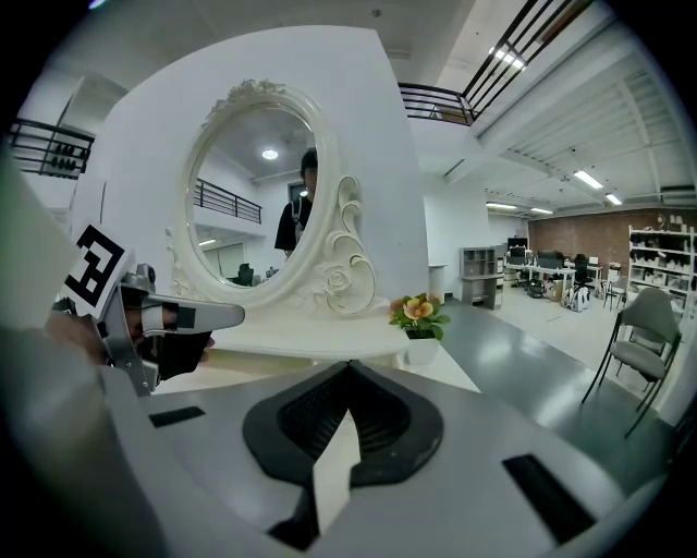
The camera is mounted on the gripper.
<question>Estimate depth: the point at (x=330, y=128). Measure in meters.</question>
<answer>Approximately 0.306 m</answer>
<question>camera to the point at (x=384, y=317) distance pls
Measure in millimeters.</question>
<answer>Approximately 365 mm</answer>
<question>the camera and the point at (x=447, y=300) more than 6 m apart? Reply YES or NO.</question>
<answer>NO</answer>
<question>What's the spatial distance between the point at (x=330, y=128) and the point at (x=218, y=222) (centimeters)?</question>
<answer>Approximately 388.0 cm</answer>
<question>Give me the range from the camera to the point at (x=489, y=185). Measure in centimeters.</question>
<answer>Approximately 282.6 cm</answer>
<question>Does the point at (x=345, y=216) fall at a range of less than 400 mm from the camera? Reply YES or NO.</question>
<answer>YES</answer>
